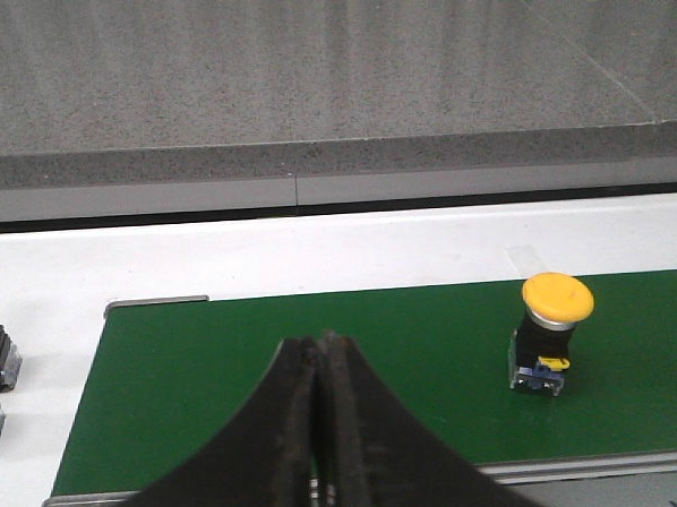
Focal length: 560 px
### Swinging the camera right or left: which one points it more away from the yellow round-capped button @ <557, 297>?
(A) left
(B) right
(A) left

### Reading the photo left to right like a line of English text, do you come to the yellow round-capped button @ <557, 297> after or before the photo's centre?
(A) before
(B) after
(B) after

